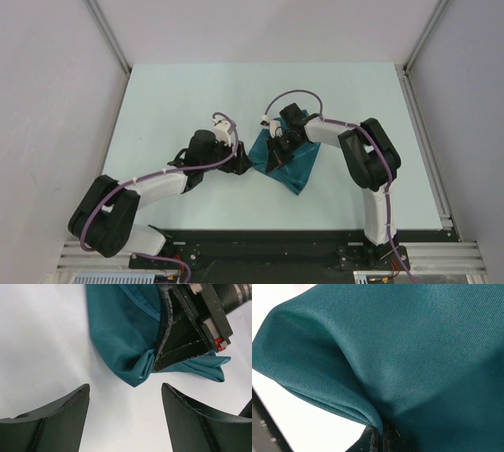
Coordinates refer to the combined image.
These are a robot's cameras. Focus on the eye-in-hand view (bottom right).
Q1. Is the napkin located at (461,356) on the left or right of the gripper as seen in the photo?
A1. Right.

